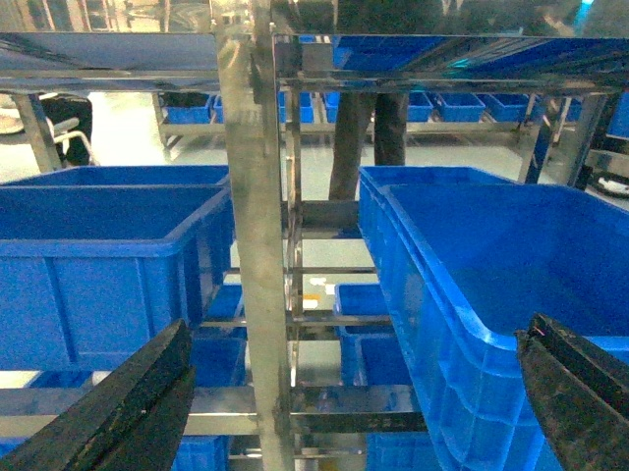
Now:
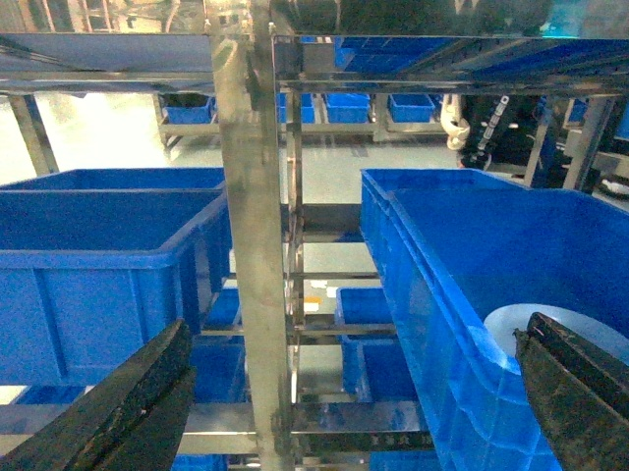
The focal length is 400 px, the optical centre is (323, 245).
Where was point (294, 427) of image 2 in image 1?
[293, 409]
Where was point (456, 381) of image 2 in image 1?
[446, 361]
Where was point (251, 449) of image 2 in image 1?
[252, 430]
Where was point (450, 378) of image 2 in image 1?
[441, 359]
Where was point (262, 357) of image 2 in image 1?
[263, 339]
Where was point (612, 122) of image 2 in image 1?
[604, 120]
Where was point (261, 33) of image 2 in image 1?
[263, 33]
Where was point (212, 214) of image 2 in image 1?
[215, 207]
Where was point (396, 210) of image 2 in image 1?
[391, 204]
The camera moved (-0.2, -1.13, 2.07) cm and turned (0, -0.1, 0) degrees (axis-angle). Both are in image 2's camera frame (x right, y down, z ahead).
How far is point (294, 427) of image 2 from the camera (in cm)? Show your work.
In image 1: (293, 409)
Lens distortion: small
Corrected for the turn = (293, 409) rotated by (0, 0.1, 0) degrees = (294, 409)
Shift in y = 409 - 427 = -18 px
Pixels from centre = 409 - 245 = 164 px
Depth = (focal length * move down - pixels from centre * move ahead) / shift = (400 * (-1.13) - 164 * 2.07) / (-18) = (-452 - 339.48) / (-18) = -791.48 / (-18) = 44.0 cm
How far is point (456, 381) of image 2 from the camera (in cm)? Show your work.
In image 1: (446, 361)
Lens distortion: small
Corrected for the turn = (446, 361) rotated by (0, 0.1, 0) degrees = (447, 361)
Shift in y = 361 - 381 = -20 px
Pixels from centre = 361 - 245 = 116 px
Depth = (focal length * move down - pixels from centre * move ahead) / shift = (400 * (-1.13) - 116 * 2.07) / (-20) = (-452 - 240.12) / (-20) = -692.12 / (-20) = 34.6 cm
